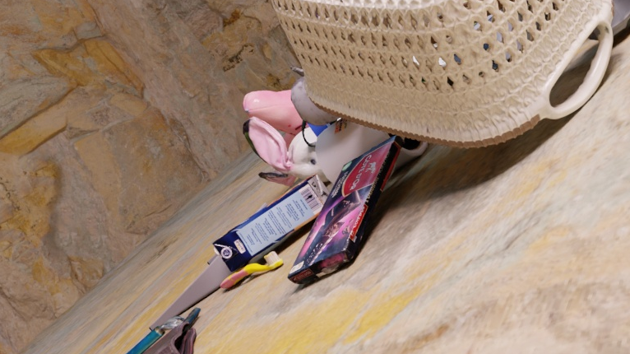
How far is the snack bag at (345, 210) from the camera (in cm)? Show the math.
Opposite edges: (383, 142), (314, 280)
Physical size ≈ 13.4 cm
Apparent size = √((383 - 314)² + (280 - 142)²) = 154 px
Focal length ≈ 750 px
Distance = focal length · physical size / apparent size = 750 · 13.4 / 154 = 65.3 cm
